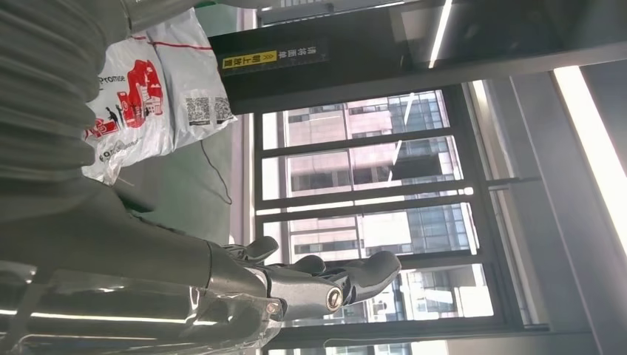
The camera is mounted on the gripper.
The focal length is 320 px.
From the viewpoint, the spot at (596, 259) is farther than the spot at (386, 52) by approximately 2.0 m.
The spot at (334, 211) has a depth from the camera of 3.6 m.
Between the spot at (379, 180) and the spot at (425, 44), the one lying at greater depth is the spot at (379, 180).
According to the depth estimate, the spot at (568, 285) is 2.8 m from the camera.
